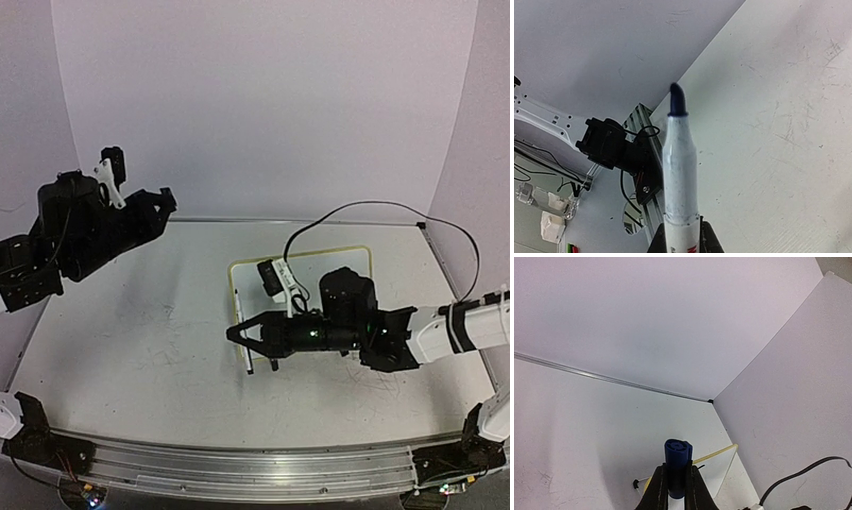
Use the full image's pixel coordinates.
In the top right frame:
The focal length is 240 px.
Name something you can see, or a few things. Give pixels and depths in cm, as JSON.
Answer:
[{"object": "white-barrelled marker", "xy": [678, 175], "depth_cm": 6.2}]

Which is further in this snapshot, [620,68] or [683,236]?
[620,68]

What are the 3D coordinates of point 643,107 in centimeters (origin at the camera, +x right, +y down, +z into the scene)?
(-11.0, -5.2, 66.0)

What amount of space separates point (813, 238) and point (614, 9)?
1.945 ft

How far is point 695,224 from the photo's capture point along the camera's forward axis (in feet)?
0.219

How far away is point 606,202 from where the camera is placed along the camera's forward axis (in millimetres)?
589

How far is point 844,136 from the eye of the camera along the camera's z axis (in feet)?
0.785

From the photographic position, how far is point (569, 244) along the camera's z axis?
619mm

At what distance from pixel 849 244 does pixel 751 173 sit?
6.66 inches

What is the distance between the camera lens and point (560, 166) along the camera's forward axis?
66.8 centimetres

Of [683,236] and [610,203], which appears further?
[610,203]

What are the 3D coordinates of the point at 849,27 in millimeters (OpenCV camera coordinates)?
(260, -151, 288)

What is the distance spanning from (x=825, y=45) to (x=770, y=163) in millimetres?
207

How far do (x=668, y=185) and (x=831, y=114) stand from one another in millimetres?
281

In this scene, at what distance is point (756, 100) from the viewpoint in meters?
0.382

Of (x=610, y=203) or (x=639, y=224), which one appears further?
(x=610, y=203)

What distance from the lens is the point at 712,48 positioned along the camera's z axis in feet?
1.890

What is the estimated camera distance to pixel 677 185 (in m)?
0.062
